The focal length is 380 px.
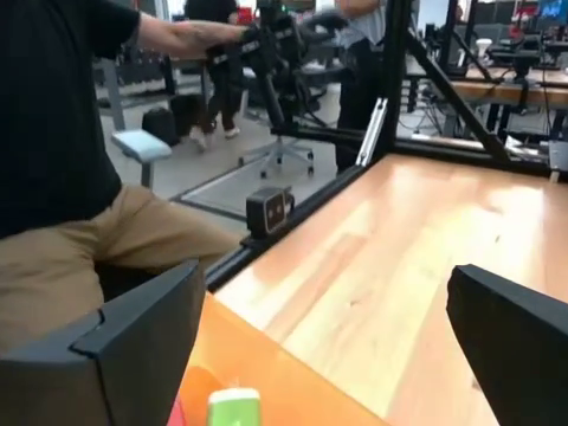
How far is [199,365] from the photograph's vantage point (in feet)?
0.963

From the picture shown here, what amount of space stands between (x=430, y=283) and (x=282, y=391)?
22.2 cm

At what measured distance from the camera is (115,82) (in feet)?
11.169

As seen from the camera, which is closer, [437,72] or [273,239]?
[273,239]

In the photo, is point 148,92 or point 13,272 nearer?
point 13,272

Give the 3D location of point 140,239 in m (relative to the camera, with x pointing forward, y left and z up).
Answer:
(0.642, 0.238, -0.044)

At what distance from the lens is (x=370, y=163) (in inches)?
29.16

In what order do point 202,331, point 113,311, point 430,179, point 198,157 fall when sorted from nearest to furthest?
1. point 113,311
2. point 202,331
3. point 430,179
4. point 198,157

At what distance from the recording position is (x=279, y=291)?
0.380 metres

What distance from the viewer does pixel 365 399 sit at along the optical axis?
26.8 centimetres

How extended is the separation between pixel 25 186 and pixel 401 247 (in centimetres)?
49.5

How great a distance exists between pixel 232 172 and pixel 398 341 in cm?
292.0

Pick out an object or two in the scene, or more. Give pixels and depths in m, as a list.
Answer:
- seated person [21, 154]: 0.501 m

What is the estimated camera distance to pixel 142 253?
25.41 inches

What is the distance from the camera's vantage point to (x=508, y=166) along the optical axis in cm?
69.0

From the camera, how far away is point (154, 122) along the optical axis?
3481 mm

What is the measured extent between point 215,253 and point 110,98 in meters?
3.276

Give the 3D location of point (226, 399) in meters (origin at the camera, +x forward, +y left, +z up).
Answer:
(0.225, 0.033, -0.108)
